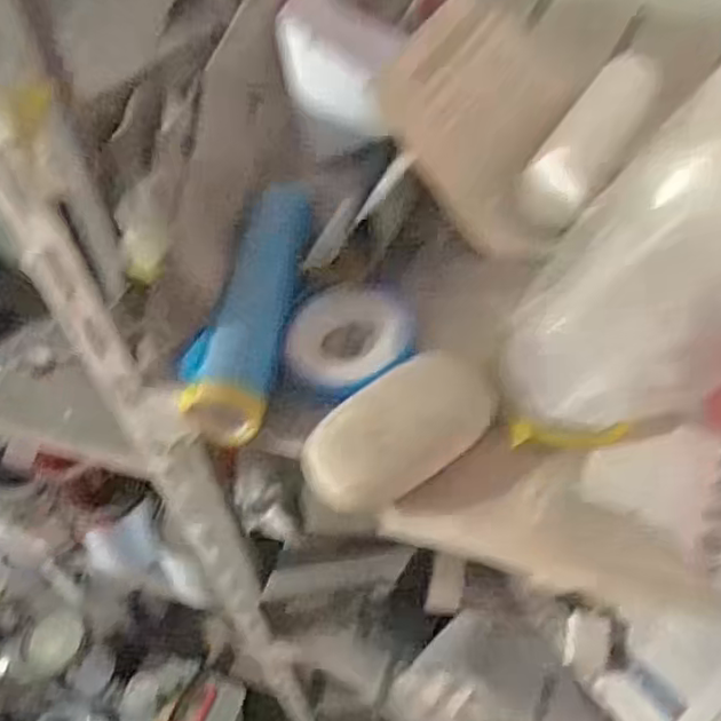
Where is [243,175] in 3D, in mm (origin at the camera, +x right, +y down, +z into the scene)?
(-74, -116, 458)

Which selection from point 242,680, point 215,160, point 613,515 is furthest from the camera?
point 242,680

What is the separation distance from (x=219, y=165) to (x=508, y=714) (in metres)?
0.565

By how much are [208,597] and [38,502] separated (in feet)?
0.806

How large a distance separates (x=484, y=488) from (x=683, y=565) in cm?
9.3

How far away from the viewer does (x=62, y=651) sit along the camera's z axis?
3.766 feet

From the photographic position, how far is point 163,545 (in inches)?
35.45

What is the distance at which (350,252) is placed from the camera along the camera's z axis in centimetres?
40.1

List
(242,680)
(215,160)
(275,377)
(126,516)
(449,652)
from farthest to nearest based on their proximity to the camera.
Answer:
(242,680) → (126,516) → (449,652) → (215,160) → (275,377)

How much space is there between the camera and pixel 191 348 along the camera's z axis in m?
0.392

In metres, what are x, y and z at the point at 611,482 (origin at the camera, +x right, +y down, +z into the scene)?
(0.116, 0.056, 0.338)

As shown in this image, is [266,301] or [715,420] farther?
[266,301]

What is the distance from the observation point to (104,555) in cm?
94.5

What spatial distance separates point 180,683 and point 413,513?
97.1 centimetres

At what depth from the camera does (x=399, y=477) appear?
1.138 feet

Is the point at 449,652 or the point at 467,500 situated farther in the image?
the point at 449,652

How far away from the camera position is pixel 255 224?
0.436m

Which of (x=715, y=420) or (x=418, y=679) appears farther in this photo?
(x=418, y=679)

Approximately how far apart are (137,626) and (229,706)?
262mm

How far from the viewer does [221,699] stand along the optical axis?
1.174m

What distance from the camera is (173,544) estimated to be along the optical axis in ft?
2.904

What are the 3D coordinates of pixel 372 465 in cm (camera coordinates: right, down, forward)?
(0.6, 4.9, 34.1)

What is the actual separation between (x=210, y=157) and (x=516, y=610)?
515 millimetres
